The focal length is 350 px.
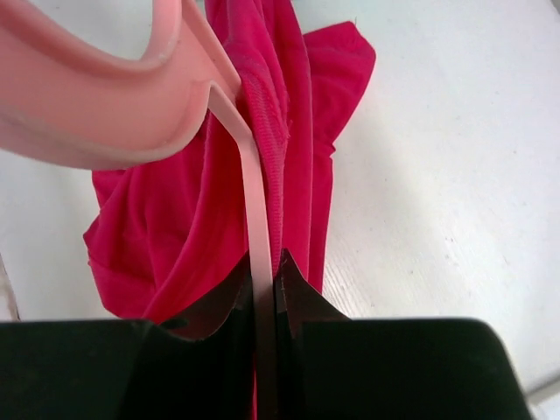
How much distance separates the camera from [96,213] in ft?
1.050

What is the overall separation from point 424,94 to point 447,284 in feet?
0.707

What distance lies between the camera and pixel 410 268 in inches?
13.90

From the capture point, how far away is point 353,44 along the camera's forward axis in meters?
0.364

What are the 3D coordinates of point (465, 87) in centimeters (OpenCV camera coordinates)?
(21.7, -14.9, 40.6)

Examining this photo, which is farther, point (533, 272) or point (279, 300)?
point (533, 272)

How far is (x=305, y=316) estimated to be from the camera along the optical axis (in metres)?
0.077

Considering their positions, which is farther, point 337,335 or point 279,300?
point 279,300

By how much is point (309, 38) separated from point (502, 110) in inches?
9.68

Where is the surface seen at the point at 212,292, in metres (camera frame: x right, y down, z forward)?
(-0.019, 0.022, 0.096)

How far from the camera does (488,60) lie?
41.8 centimetres

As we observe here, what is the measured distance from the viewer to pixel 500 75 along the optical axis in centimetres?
41.7

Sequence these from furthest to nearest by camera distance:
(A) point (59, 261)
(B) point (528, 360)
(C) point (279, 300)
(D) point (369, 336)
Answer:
(B) point (528, 360) → (A) point (59, 261) → (C) point (279, 300) → (D) point (369, 336)

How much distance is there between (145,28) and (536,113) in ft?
1.514

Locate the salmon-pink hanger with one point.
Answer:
(255, 219)

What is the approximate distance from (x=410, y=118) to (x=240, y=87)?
32.5 centimetres

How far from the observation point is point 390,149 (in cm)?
37.6

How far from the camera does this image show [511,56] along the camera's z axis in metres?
0.424
